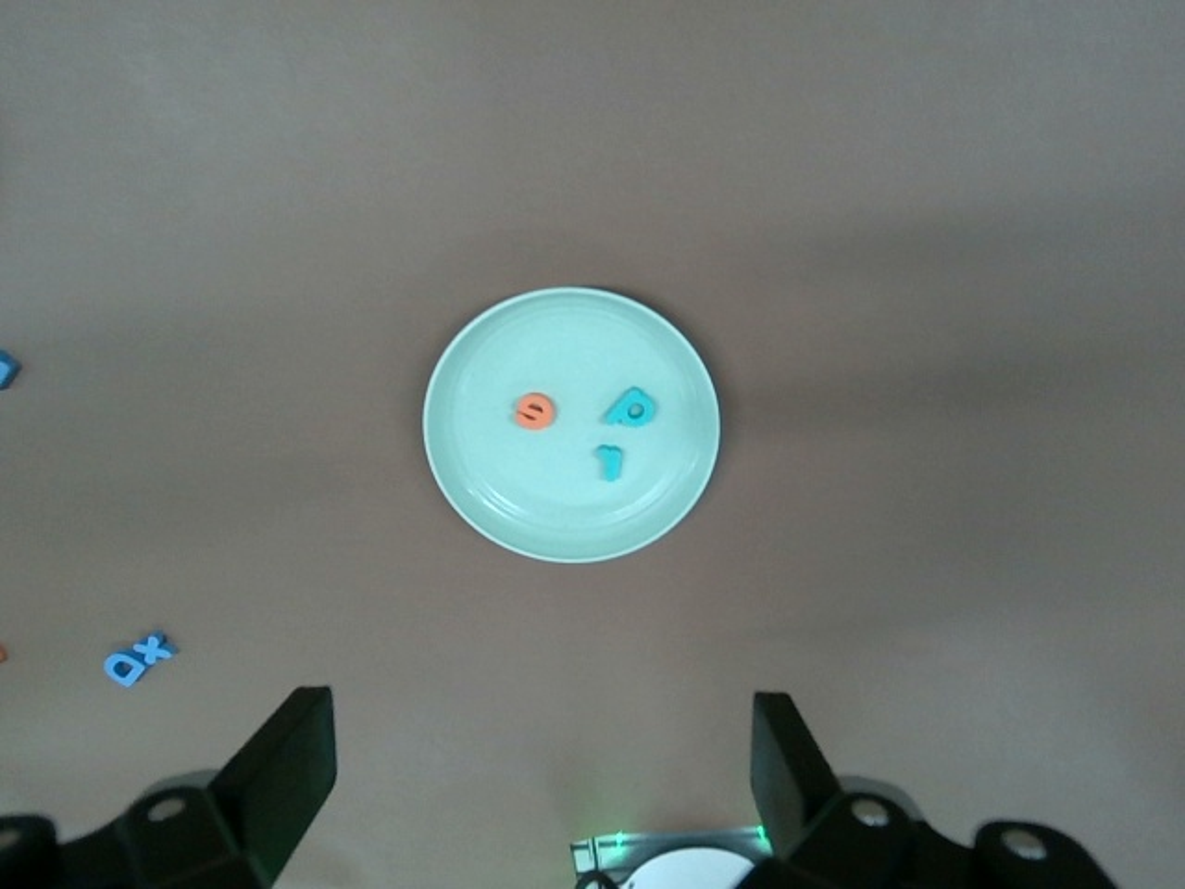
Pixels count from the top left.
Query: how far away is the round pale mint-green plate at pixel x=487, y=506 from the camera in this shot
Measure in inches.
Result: 20.4 in
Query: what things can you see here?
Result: a plate, some small letter-shaped pieces, black gripper fingers, part of a device
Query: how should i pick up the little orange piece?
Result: pinch it gently by its edges
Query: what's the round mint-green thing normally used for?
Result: it's normally used for serving or holding food.
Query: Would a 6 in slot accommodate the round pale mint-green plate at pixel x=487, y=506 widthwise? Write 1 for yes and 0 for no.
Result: 0
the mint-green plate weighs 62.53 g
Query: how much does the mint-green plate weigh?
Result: 62.53 g
